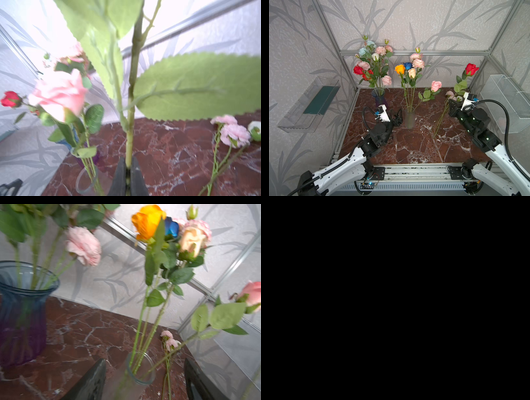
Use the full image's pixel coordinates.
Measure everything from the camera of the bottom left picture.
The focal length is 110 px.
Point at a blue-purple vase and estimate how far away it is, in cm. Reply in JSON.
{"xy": [19, 314], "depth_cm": 22.2}
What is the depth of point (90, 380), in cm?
7.1
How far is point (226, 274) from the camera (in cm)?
76.1
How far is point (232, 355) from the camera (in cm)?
59.7
